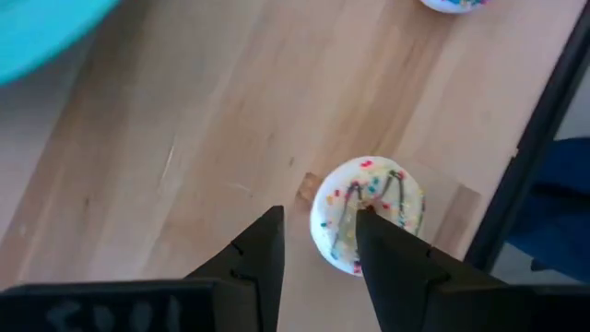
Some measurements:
The hand-frame displacement from the fingertips to the dark frame rail @ (535, 157) is 10.8 cm right, 1.0 cm up and 4.4 cm forward.
Right now, the cream mini donut @ (369, 184) is 2.1 cm from the gripper tips.
